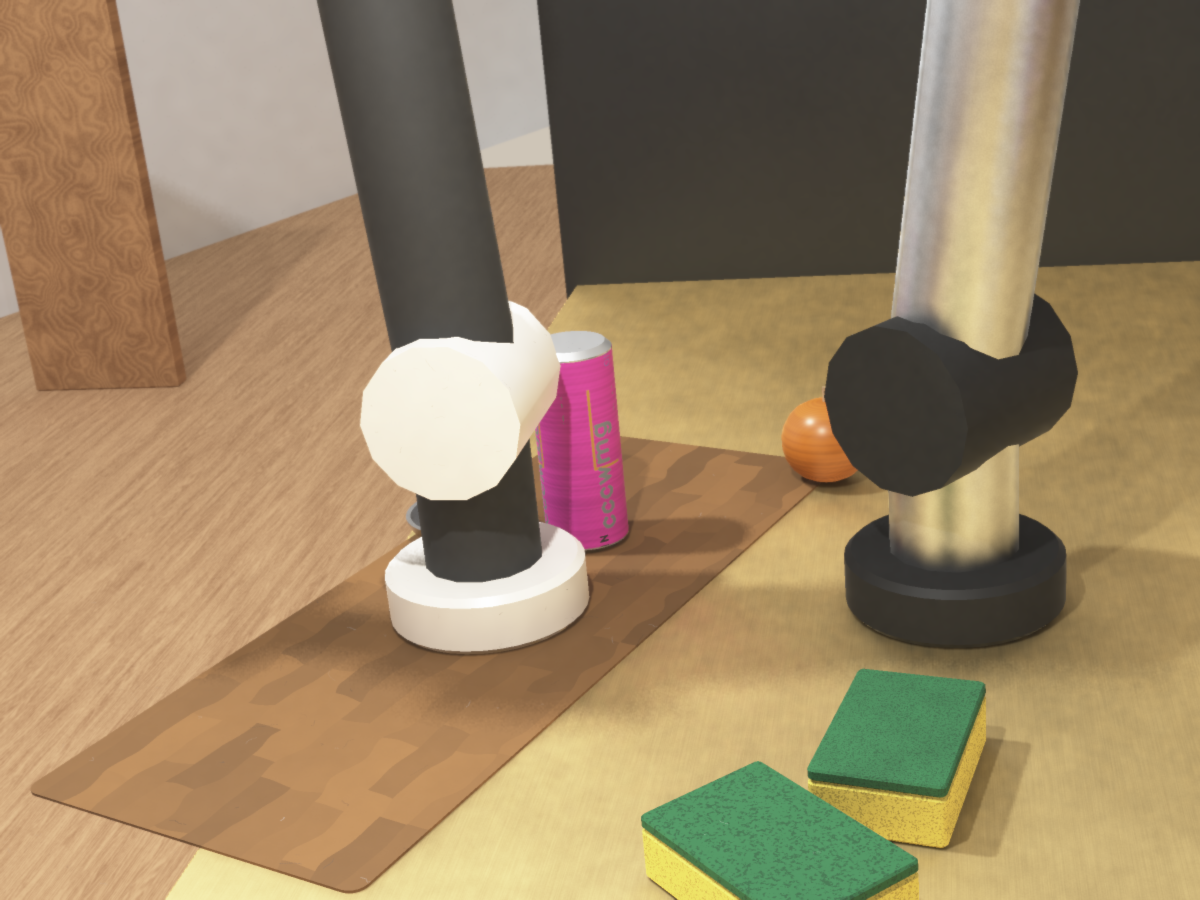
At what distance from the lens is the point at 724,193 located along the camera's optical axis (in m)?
1.624

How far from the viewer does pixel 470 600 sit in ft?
3.127

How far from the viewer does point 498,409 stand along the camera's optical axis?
91.4cm

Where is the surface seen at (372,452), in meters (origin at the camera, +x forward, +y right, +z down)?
(0.939, -0.126, 0.001)

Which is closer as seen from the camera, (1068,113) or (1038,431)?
(1038,431)

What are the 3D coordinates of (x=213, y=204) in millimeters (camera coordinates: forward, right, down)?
(4852, -1103, -700)

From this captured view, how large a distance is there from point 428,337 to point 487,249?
0.189 ft

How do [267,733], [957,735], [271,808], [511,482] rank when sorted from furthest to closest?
[511,482] → [267,733] → [271,808] → [957,735]

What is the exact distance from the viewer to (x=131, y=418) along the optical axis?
11.349 ft

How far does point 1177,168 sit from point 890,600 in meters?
0.790

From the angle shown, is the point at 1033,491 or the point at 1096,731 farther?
the point at 1033,491

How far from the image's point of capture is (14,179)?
3513mm

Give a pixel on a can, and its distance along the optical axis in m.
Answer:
[583,445], 1.051 m

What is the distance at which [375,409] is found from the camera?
928 mm

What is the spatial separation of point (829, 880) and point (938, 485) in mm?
271

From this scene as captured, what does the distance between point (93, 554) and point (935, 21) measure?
2.257 metres

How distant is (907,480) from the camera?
90.8cm

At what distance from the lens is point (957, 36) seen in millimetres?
817
